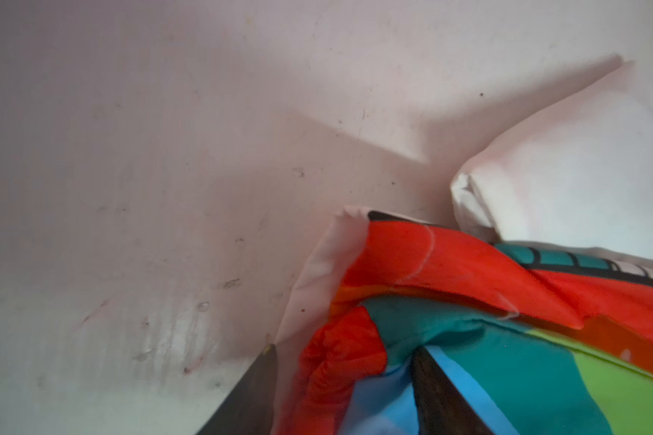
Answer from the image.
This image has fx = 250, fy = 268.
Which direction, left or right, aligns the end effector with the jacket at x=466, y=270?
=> Relative to the gripper, the jacket at x=466, y=270 is on the right.
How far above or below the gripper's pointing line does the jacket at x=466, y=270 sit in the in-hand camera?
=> Seen from the wrist camera, the jacket at x=466, y=270 sits off the gripper axis vertically, at 1.4 inches up.
